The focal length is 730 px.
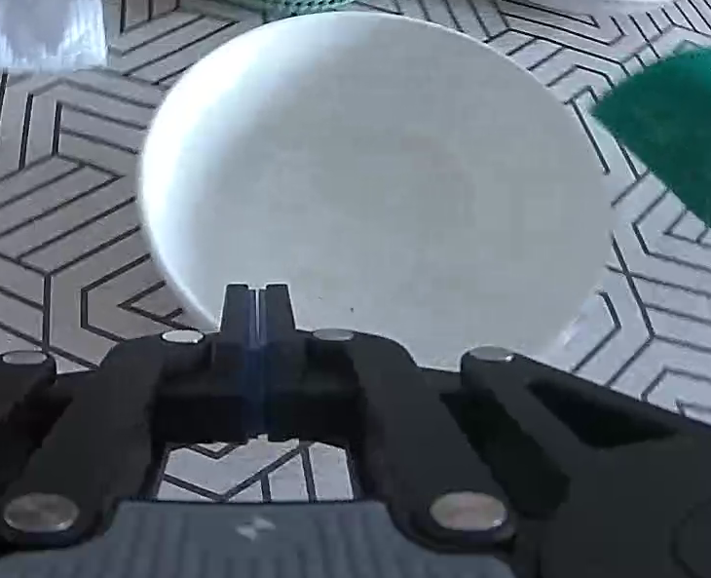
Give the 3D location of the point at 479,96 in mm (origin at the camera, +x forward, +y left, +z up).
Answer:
(247, -45, 66)

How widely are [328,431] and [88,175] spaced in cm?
20.9

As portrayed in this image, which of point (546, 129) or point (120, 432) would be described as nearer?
point (120, 432)

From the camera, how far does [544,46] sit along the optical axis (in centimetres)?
35.2

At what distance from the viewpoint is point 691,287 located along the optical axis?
0.29 m

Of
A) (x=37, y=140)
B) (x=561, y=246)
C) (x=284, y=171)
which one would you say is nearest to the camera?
(x=561, y=246)

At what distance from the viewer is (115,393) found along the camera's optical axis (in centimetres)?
8.8

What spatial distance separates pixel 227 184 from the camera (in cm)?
23.6

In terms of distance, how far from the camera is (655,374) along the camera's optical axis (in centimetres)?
26.4

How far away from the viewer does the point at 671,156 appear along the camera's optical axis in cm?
22.0

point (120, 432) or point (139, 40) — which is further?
point (139, 40)

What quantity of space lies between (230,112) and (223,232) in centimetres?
4.0

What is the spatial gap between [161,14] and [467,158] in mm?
179

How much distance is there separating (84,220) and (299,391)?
193 mm

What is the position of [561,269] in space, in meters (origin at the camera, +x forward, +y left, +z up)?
(0.214, -0.062, 0.004)

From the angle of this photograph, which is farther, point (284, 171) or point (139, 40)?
point (139, 40)

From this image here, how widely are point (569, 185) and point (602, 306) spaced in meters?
0.07

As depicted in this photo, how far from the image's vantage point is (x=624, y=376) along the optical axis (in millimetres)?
263

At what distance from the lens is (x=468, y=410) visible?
0.10 meters

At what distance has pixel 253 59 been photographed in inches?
9.11

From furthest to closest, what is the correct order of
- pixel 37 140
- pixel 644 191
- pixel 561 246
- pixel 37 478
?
pixel 644 191 → pixel 37 140 → pixel 561 246 → pixel 37 478

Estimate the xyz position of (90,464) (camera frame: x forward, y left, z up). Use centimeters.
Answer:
(7.0, 2.6, -1.9)

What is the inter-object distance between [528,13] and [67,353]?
286mm
